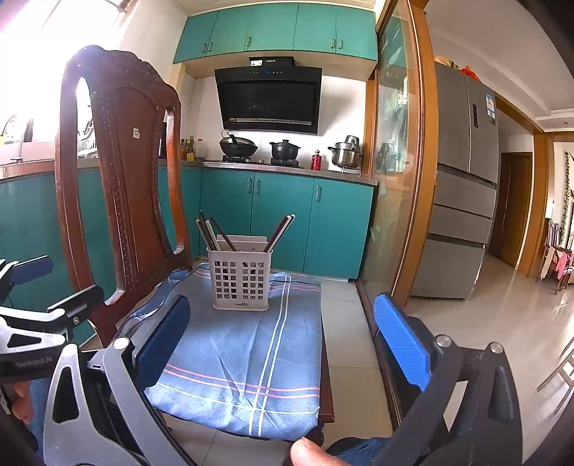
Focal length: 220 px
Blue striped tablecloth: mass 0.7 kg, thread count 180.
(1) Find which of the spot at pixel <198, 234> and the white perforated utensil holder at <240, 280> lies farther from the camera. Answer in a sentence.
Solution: Between the spot at pixel <198, 234> and the white perforated utensil holder at <240, 280>, the greater distance from the camera belongs to the spot at pixel <198, 234>.
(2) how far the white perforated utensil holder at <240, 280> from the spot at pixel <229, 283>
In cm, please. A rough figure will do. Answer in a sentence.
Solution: distance from the white perforated utensil holder at <240, 280> to the spot at pixel <229, 283> is roughly 3 cm
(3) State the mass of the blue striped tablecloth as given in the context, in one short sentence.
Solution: The blue striped tablecloth has a mass of 0.7 kg.
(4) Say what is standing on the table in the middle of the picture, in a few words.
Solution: A perforated utensil holder
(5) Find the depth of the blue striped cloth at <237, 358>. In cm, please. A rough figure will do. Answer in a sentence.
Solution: From where the picture was taken, the blue striped cloth at <237, 358> is about 35 cm away.
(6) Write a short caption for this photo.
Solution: Robot gripper facing a kitchen table
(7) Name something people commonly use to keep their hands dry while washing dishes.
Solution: Rubber gloves
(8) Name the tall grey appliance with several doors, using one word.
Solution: Fridge
